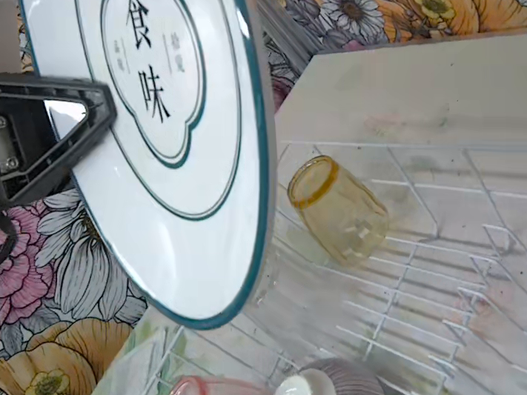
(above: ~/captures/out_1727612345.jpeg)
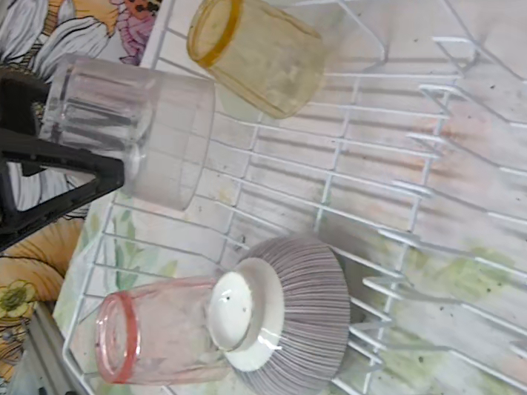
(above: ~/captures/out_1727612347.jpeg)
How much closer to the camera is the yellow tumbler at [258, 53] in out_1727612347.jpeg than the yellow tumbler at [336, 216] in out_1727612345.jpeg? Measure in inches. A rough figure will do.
5 inches
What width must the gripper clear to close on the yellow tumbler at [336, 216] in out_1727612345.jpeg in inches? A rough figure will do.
about 3 inches
